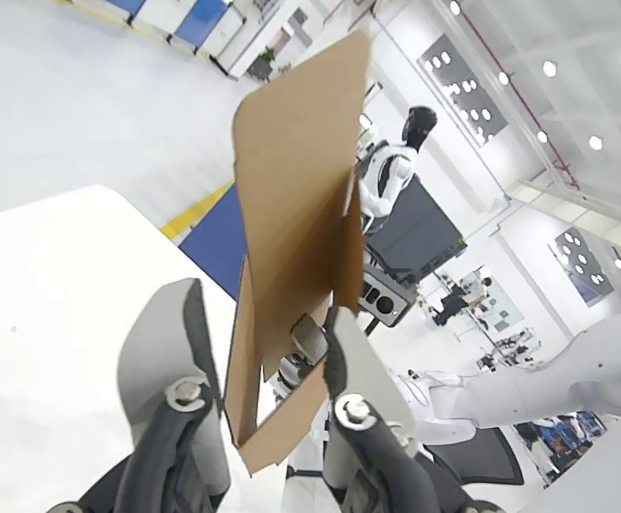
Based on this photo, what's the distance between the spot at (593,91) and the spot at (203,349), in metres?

6.754 metres

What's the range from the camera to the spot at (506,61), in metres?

6.649 metres

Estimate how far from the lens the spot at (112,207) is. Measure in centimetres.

72.8 centimetres

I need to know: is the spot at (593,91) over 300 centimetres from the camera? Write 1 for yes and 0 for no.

1

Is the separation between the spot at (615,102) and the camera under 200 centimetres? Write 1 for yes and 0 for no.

0

